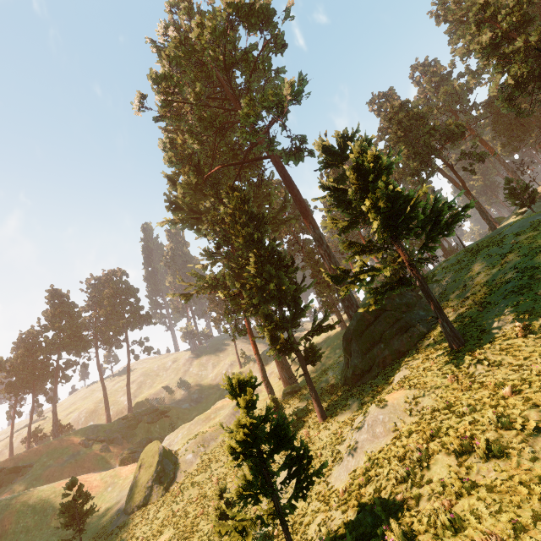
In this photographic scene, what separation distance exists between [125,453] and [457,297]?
173 ft

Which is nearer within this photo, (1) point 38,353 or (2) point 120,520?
(2) point 120,520

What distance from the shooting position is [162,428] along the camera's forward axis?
52.1 m

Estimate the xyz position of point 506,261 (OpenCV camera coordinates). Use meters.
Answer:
(17.73, -0.67, 20.30)

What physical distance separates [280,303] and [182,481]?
1948 cm

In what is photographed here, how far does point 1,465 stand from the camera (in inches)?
1672

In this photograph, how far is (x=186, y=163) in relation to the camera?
3584 centimetres

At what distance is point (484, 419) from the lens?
8797mm

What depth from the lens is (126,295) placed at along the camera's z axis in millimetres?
70375

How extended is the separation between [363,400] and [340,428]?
2616mm

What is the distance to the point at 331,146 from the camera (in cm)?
2009

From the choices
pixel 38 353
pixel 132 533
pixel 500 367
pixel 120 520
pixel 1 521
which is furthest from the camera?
pixel 38 353

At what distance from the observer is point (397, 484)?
8.57 meters

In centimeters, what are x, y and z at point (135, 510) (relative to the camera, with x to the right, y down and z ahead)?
(-1269, 2264, 2547)

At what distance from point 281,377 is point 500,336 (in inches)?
1070

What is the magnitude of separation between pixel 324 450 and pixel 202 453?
18.2 m

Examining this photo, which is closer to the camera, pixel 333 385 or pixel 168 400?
pixel 333 385

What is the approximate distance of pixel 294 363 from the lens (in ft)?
163

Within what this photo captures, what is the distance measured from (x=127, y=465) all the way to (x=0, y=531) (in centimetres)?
1595

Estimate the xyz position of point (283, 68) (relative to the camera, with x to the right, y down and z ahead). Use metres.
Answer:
(1.63, -25.12, 33.56)

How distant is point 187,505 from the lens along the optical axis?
21172mm

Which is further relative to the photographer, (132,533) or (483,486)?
(132,533)

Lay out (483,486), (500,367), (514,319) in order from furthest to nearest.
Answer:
(514,319) > (500,367) > (483,486)
